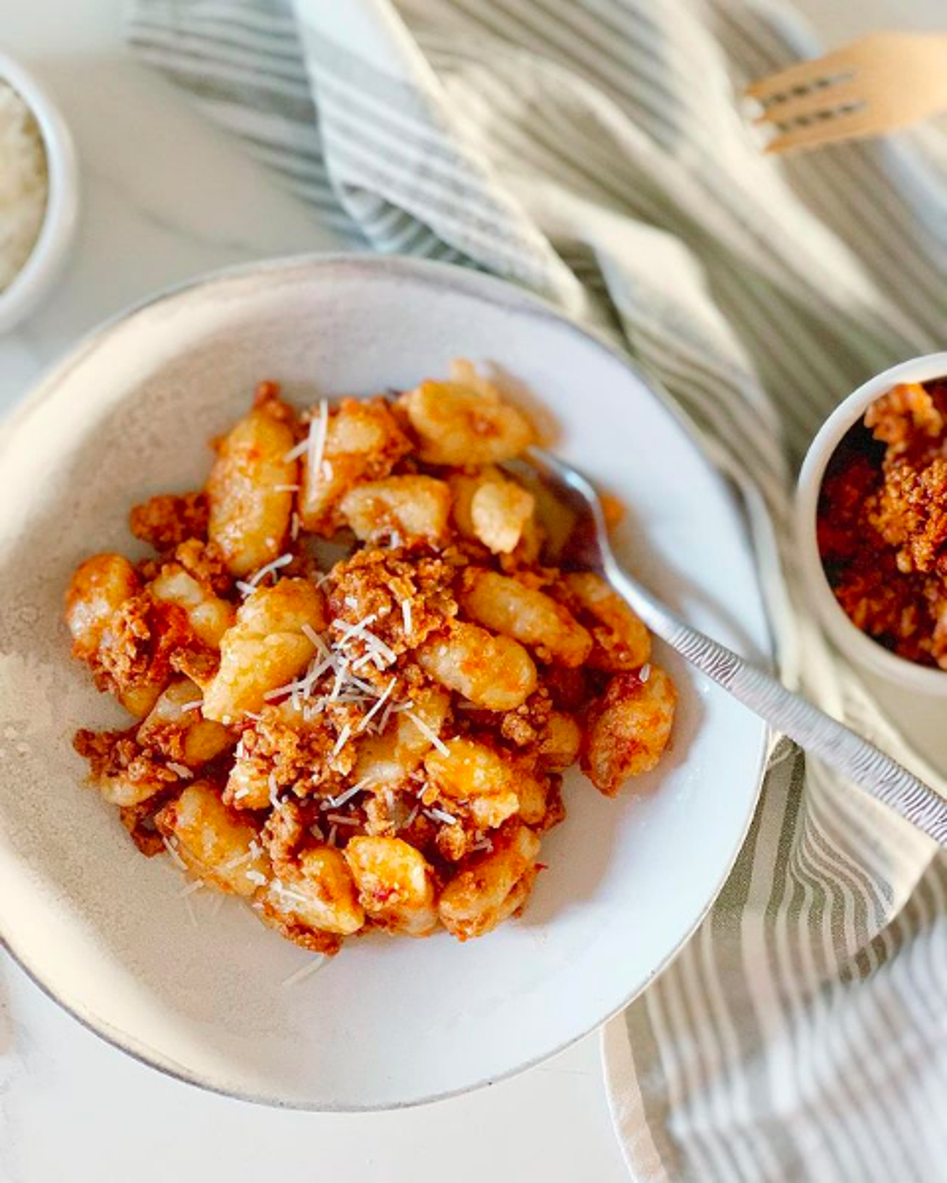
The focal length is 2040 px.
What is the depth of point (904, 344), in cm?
51.7
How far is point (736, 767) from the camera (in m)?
0.490
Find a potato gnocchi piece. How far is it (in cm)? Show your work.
Position in the image: (253, 489)
Edges: (239, 574), (269, 397)
Apparent size = √((269 - 239)² + (574 - 397)²) = 180 px
Physical size ≈ 4.3 cm
Distance = focal length × physical size / apparent size = 2040 × 4.3 / 180 = 48.7 cm
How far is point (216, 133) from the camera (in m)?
0.520
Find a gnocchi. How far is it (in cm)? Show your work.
Position in the image: (362, 671)
Edges: (77, 653), (669, 689)
Apparent size = √((669 - 77)² + (689 - 653)²) = 593 px
Physical size ≈ 14.0 cm
Distance = focal length × physical size / apparent size = 2040 × 14.0 / 593 = 48.2 cm
